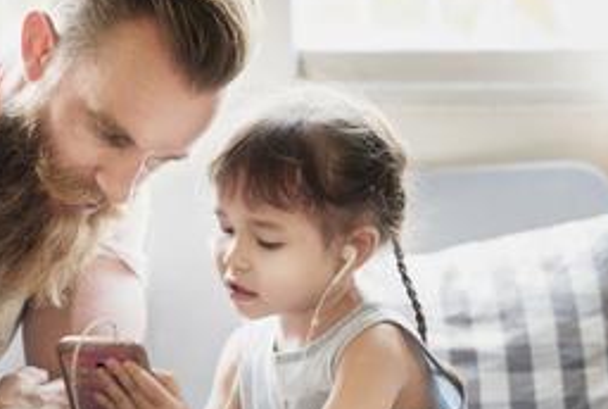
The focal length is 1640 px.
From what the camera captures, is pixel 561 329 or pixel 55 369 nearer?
pixel 55 369

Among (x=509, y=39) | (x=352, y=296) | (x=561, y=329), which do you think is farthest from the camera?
(x=509, y=39)

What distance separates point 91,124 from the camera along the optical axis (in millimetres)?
1809

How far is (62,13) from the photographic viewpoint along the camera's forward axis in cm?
186

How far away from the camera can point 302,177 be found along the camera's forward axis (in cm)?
196

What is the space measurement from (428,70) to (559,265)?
1.73 ft

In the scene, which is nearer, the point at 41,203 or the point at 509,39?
the point at 41,203

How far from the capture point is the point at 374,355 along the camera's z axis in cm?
194

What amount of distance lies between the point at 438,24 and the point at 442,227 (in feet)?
2.00

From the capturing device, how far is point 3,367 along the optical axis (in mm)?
2534

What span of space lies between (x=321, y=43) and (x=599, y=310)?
2.52 ft

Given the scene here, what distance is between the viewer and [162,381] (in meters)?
1.78

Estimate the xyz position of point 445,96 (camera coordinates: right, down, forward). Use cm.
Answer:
(24, -18, 282)

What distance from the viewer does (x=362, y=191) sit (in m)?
1.99

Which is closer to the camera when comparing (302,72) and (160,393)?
(160,393)

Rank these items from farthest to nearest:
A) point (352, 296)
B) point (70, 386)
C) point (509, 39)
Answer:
point (509, 39) → point (352, 296) → point (70, 386)

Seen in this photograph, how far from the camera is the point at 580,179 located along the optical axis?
2643mm

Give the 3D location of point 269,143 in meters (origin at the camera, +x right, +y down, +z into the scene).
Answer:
(-0.04, -0.07, 1.96)

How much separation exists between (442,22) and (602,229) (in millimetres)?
964

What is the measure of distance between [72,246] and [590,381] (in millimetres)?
878

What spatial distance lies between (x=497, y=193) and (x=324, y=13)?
2.44 ft

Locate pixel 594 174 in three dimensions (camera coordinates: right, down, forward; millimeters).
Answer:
(467, -47, 2650)

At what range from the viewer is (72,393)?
5.61 ft
